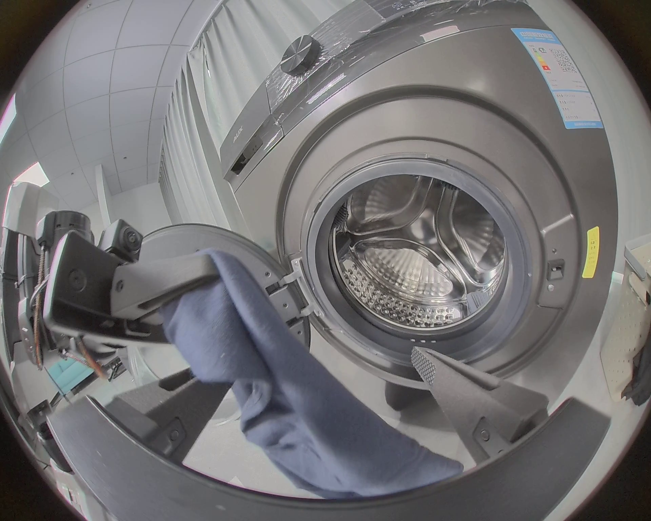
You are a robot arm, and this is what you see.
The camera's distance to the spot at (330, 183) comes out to 0.227 m.
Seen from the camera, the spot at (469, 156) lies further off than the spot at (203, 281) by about 0.050 m.
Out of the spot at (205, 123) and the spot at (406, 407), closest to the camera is the spot at (406, 407).
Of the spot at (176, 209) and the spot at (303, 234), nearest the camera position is the spot at (303, 234).
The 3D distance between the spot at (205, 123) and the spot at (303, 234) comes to 1.597 m.
